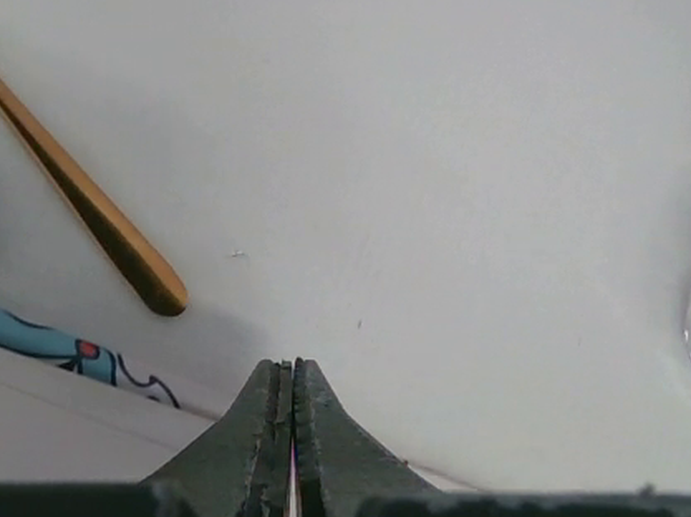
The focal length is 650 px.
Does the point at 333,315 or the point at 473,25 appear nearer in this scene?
the point at 333,315

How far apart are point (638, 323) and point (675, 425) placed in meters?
0.04

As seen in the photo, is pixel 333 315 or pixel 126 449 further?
pixel 333 315

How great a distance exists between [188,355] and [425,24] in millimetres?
125

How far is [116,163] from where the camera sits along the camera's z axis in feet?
0.55

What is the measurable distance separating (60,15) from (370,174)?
9.5 centimetres

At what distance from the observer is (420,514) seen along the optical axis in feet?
0.11

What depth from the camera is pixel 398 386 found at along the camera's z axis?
0.619 feet

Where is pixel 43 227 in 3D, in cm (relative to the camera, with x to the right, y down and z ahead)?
(-7.6, -0.8, 15.9)

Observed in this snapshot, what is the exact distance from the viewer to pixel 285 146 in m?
0.19

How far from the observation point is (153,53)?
0.578 ft

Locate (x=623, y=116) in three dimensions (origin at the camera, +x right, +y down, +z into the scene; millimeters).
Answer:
(95, -48, 233)

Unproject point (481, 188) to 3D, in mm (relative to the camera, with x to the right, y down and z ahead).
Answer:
(42, -22, 208)

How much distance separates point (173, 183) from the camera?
0.567 ft

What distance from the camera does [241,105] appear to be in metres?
0.18

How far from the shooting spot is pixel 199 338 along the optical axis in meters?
0.17

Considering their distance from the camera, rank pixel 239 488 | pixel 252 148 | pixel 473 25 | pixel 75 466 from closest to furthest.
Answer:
pixel 239 488 < pixel 75 466 < pixel 252 148 < pixel 473 25

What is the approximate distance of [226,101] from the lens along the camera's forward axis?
18.2 cm

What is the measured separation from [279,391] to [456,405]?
9.2 cm

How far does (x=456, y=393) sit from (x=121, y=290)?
101mm

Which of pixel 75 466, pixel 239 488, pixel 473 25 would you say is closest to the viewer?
pixel 239 488

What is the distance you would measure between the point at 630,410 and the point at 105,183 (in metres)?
0.18

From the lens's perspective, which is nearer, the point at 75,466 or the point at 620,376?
the point at 75,466
